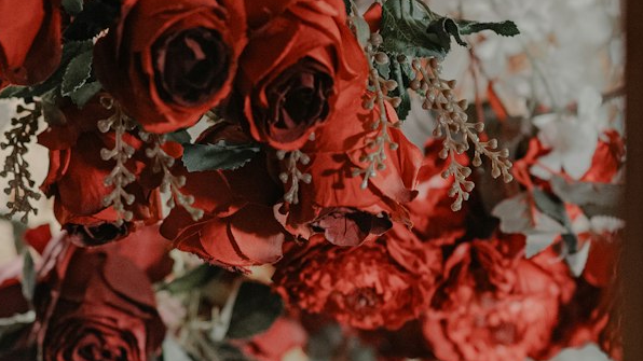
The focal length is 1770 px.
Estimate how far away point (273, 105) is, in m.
0.763
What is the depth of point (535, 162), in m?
1.000
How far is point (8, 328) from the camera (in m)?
0.964
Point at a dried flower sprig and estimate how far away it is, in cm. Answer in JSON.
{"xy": [456, 134], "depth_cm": 88.1}
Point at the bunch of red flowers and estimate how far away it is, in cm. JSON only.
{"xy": [173, 88], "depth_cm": 75.4}
